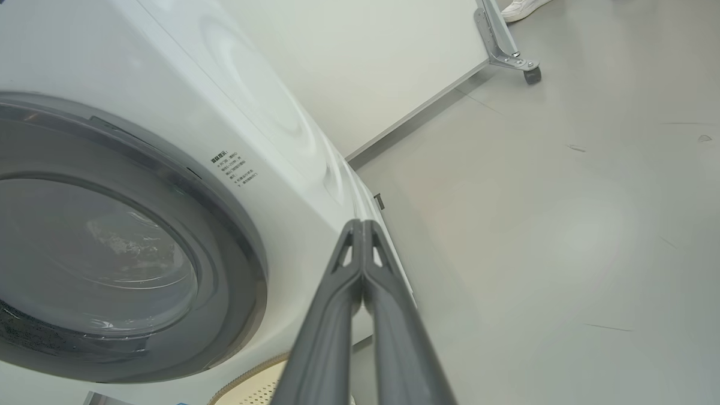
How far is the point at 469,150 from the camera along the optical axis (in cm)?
80.5

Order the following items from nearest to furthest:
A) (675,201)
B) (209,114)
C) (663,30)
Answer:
(209,114), (675,201), (663,30)

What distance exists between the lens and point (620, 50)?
729 mm

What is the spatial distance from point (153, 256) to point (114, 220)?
2.98 inches

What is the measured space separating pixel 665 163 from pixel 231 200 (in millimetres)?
690

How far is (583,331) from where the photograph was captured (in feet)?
1.35

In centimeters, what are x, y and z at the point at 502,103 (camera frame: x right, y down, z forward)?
(40.7, -28.4, 85.5)

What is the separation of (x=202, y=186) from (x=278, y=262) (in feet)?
0.52

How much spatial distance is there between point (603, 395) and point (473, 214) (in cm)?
36.5

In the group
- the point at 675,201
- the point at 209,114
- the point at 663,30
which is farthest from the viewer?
the point at 663,30

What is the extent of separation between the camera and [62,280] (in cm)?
38.6

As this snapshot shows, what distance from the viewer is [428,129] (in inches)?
39.09

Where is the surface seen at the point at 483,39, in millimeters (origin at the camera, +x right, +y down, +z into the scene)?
(377, -499, 903)

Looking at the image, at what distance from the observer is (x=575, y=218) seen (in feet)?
1.71

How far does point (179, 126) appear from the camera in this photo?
0.28 m

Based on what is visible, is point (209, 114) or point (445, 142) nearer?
point (209, 114)

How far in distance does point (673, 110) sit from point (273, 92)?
74.6cm

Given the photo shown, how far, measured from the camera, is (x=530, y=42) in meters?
0.99

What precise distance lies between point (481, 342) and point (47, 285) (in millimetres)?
650

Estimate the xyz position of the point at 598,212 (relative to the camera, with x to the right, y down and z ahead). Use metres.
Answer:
(0.407, 0.017, 0.509)

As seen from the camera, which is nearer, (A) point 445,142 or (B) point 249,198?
(B) point 249,198

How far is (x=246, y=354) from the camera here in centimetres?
50.2

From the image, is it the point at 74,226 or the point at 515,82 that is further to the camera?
the point at 515,82
